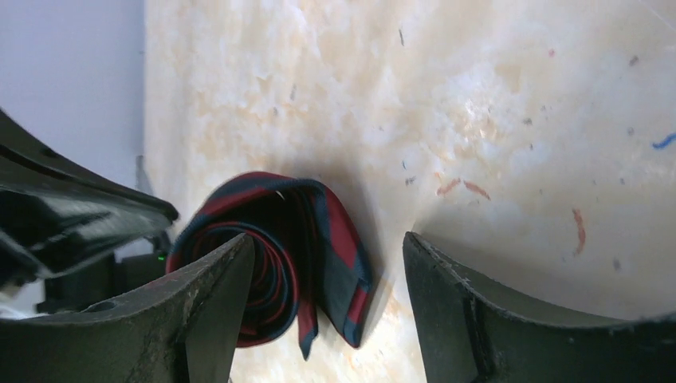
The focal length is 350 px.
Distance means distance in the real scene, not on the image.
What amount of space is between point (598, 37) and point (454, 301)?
0.082 meters

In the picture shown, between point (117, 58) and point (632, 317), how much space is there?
0.754 meters

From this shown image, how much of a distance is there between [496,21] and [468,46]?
0.012 m

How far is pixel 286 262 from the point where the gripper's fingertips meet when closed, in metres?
0.046

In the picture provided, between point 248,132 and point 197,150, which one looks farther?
point 197,150

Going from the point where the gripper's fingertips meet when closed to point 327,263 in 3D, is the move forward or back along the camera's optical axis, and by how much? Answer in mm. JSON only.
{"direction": "forward", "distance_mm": 38}

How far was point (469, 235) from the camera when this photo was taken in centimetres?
12.9

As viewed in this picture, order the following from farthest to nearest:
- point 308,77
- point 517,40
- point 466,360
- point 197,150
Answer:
1. point 197,150
2. point 308,77
3. point 517,40
4. point 466,360

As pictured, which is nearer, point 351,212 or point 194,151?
point 351,212

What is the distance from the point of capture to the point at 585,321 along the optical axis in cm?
6.1

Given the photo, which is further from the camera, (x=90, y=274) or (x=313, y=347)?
(x=90, y=274)

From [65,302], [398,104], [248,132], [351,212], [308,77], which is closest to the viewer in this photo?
[398,104]

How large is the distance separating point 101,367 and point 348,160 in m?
0.142

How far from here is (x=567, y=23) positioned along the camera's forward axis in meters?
0.099

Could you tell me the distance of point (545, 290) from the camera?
109 mm

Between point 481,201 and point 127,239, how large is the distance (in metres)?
0.209

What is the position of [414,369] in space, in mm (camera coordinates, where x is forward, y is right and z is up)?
(156, 35, -80)

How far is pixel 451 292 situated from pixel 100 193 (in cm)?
20.4

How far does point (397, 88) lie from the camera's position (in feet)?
0.496

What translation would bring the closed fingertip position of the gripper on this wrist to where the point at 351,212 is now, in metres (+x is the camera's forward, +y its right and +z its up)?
(0.034, 0.011, 0.010)

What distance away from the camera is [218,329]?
0.339 feet

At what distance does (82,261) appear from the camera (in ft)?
0.703

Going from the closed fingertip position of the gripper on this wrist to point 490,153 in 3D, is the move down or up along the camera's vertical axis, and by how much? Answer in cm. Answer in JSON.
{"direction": "up", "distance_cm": 3.4}

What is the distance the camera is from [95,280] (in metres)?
0.441

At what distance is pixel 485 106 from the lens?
0.120m

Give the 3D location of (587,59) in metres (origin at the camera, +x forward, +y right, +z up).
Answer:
(0.096, 0.070, 0.038)

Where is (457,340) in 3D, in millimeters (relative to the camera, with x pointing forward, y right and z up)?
(89, 31, -38)
